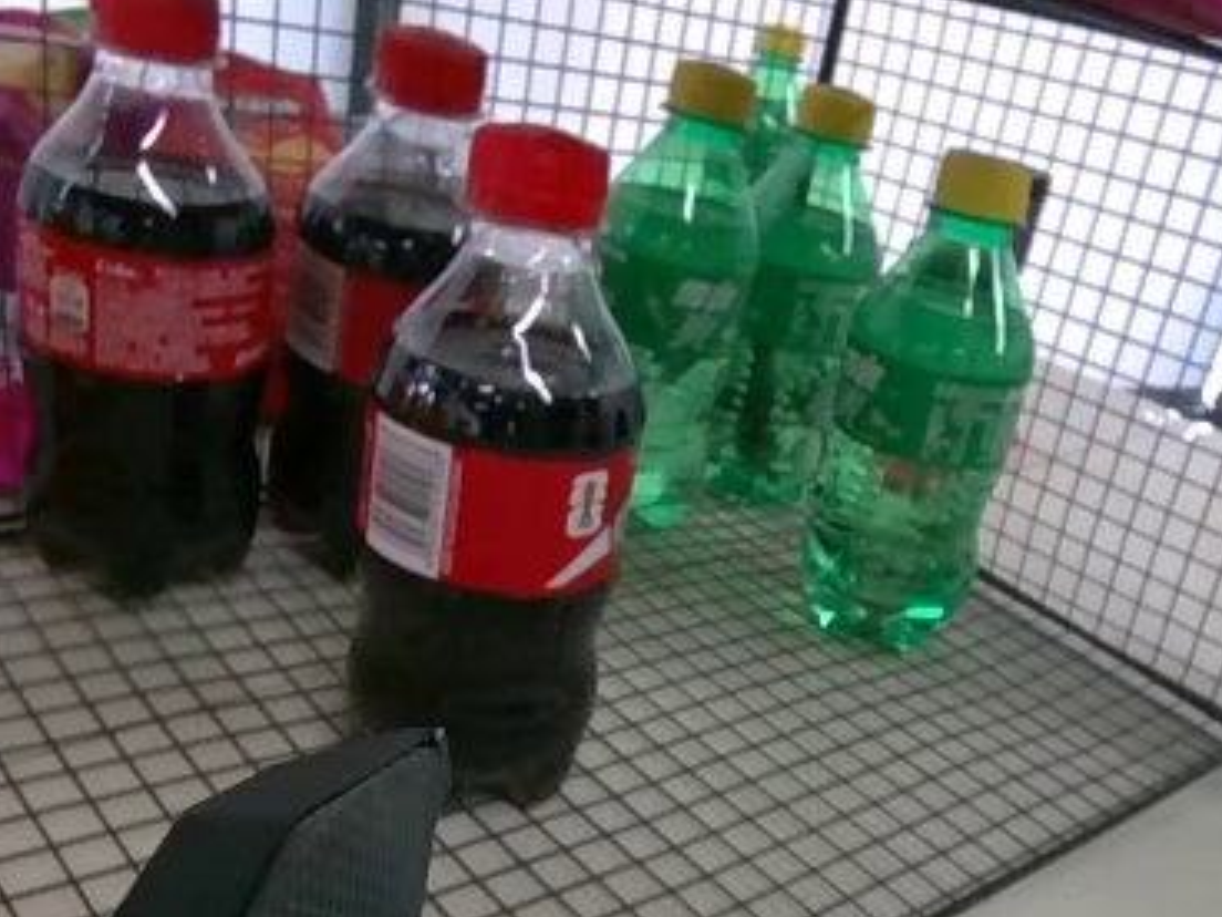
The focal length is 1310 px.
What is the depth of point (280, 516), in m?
0.40
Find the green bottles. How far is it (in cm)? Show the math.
Position in the image: (918, 393)
Edges: (864, 641), (992, 156)
Span in pixels = √((992 − 864)² + (641 − 156)²) = 502 px
Physical span ≈ 15.7 cm
Depth = focal length × physical span / span in pixels = 1310 × 15.7 / 502 = 41.0 cm
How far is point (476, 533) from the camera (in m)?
0.28
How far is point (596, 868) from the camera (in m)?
0.31
